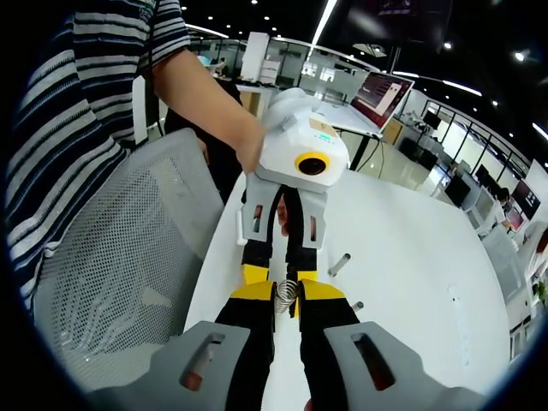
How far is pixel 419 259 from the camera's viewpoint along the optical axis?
350mm

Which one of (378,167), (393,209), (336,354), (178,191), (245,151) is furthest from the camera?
(378,167)

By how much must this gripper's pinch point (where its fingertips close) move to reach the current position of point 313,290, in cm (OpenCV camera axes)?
(1.4, -1.2, -3.2)

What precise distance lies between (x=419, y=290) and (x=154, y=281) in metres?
0.494

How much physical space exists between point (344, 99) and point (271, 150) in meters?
5.552

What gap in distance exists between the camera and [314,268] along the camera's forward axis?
160mm

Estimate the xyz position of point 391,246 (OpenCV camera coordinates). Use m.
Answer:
(0.263, 0.103, 0.367)

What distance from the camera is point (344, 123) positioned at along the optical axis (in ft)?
1.746

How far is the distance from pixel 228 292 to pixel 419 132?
539.5 cm

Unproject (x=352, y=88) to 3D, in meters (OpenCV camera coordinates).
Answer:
(2.057, -3.312, 4.214)

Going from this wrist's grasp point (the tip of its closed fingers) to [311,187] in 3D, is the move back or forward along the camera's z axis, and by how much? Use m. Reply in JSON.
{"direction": "forward", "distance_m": 0.045}

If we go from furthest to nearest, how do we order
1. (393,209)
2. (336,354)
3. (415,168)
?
(415,168) > (393,209) > (336,354)

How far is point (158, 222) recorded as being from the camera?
0.208 metres

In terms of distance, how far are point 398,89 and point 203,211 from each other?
27.93 inches

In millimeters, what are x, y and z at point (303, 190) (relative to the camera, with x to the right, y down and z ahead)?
(22, -12, 180)

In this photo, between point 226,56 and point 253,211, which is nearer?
point 253,211

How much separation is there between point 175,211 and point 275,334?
0.227 meters

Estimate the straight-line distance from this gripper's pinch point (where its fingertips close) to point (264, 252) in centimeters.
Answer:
3.9

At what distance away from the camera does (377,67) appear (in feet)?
12.141

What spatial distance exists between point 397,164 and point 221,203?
395.5 cm

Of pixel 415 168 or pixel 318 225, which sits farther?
pixel 415 168

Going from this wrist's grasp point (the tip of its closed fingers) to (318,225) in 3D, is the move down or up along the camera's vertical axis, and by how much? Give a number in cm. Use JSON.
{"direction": "up", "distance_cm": 3.9}

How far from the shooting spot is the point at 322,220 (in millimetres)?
178

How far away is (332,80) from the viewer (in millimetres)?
4148

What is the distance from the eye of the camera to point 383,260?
32.9cm

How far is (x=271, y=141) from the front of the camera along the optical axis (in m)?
0.140
